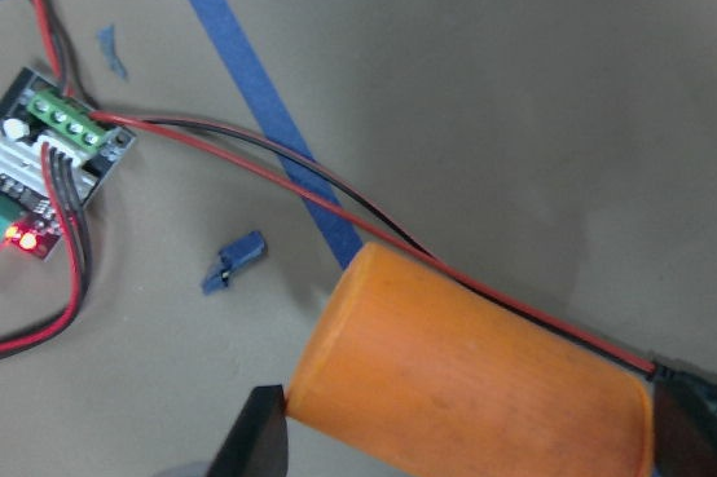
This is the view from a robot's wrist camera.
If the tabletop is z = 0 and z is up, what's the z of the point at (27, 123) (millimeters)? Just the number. 15
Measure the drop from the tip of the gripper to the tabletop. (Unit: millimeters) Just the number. 39
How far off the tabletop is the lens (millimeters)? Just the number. 191
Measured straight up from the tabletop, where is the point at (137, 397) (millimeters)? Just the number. 0
